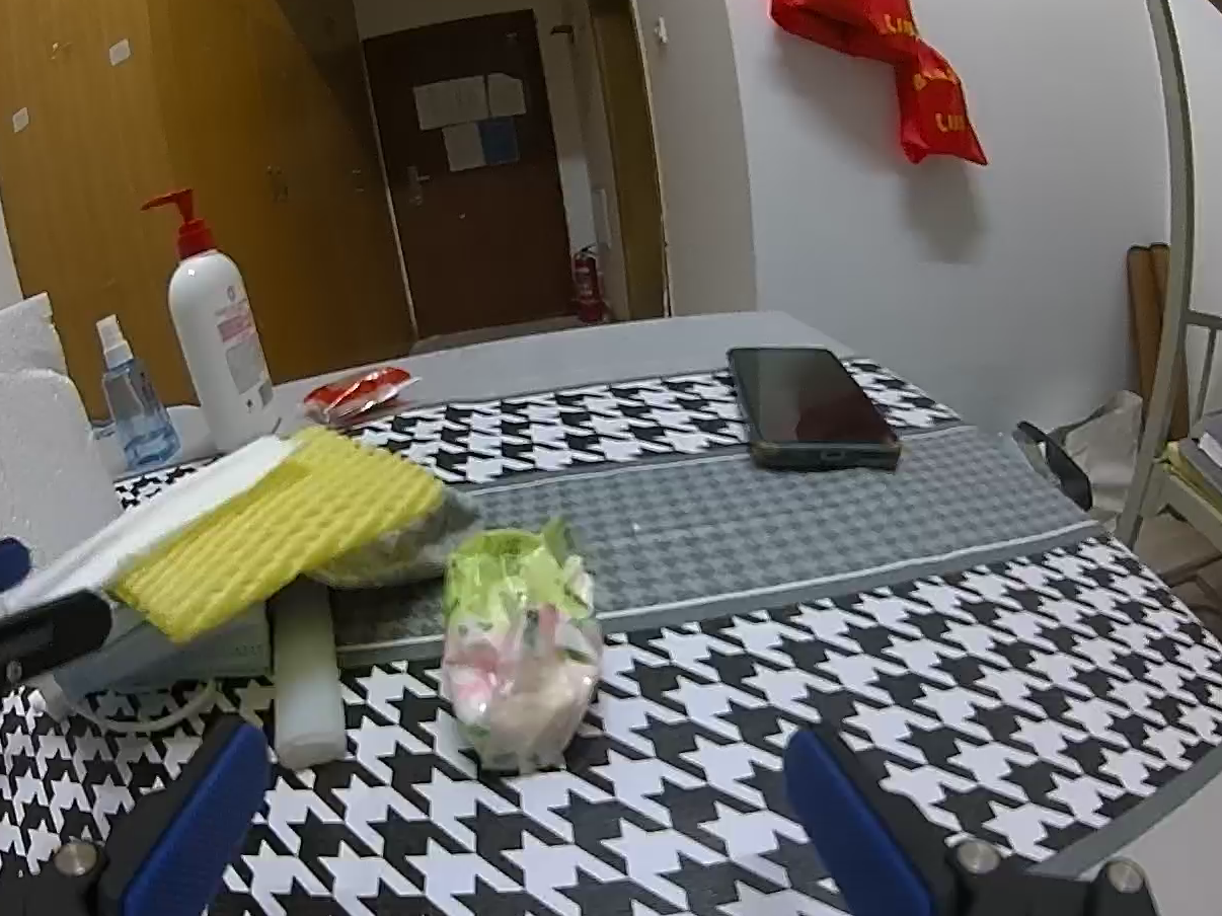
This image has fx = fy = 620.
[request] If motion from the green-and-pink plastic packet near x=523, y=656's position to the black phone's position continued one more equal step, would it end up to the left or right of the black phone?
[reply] right
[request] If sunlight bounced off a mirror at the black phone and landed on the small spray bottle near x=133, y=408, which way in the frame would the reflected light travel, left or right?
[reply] left
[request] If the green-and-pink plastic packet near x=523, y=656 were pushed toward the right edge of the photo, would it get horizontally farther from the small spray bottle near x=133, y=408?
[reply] yes
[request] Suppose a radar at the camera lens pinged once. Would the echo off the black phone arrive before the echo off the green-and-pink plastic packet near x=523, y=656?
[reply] no
